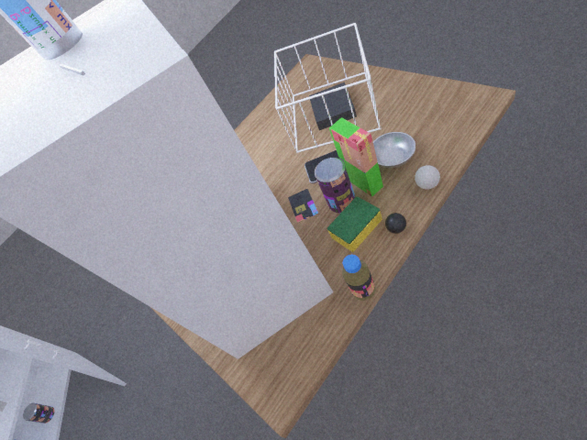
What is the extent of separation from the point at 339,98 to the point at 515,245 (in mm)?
1043

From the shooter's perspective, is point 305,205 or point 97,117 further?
point 305,205

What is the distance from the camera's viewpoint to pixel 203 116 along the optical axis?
15.49 inches

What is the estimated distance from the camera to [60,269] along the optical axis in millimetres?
2433

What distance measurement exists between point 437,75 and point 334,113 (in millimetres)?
1571

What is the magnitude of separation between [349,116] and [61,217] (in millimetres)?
794

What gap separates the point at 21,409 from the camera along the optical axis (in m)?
1.869

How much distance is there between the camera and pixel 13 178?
34.4 centimetres

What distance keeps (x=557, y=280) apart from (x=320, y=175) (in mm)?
1196

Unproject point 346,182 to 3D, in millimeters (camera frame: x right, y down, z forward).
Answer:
(111, -78, 802)

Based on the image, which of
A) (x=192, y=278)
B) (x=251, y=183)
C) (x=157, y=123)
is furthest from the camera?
(x=192, y=278)

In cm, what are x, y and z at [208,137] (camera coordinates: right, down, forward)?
(-9.2, -9.0, 41.1)

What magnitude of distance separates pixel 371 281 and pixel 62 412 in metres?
1.877

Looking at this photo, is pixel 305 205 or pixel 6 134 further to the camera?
pixel 305 205

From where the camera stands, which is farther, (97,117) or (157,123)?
(157,123)

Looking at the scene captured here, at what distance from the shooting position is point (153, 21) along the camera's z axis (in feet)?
1.382

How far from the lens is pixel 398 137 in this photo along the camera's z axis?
912 mm

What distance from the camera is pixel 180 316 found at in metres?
0.585

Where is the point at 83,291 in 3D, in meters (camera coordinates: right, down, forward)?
(-1.237, 0.425, 2.251)

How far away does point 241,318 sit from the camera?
670 millimetres

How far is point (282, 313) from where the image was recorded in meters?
0.727

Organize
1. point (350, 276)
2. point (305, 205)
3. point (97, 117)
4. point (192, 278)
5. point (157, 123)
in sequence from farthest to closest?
1. point (305, 205)
2. point (350, 276)
3. point (192, 278)
4. point (157, 123)
5. point (97, 117)

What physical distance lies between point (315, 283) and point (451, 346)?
0.984 m
